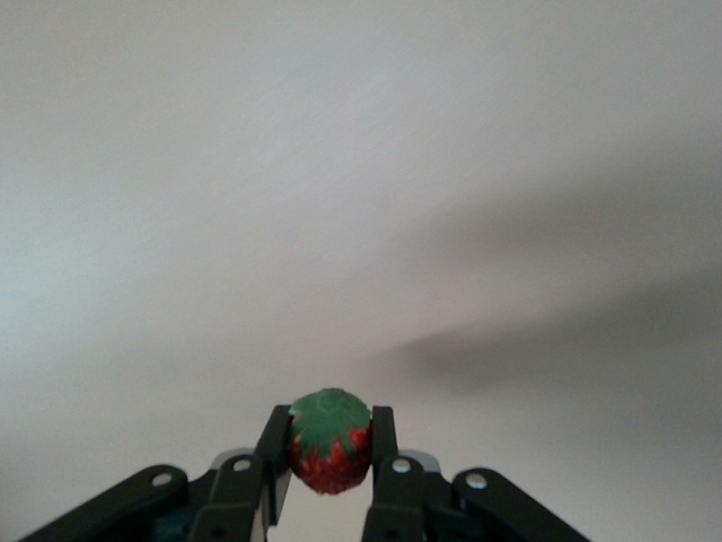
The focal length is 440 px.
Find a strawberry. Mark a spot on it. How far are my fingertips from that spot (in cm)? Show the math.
Where the fingertips would meet: pixel (335, 431), depth ~ 16.4 cm
Strawberry: pixel (329, 418), depth ~ 13.7 cm
Forward = object depth - fingertip depth = 13.7 - 16.4 = -2.7 cm
Right of the fingertips ~ 0.0 cm
Down from the fingertips ~ -1.4 cm
Total distance = sqrt(forward**2 + right**2 + down**2) = sqrt((-2.7)**2 + 0.0**2 + (-1.4)**2) = 3.0 cm
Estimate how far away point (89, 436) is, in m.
0.305
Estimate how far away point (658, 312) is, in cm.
19.7
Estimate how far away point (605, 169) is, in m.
0.189
